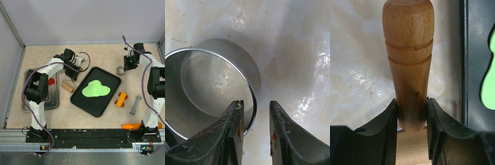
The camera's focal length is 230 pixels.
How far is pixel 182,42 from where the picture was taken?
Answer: 17.2 cm.
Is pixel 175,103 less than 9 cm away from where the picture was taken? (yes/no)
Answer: No.
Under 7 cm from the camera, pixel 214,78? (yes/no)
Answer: No.
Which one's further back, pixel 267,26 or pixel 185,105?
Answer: Pixel 185,105.
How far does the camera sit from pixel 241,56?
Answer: 15.8 cm.
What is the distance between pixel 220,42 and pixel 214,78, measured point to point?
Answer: 3.0 cm.
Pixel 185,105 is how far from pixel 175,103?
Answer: 1.0 cm.
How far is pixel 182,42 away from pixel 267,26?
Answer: 6.6 cm.
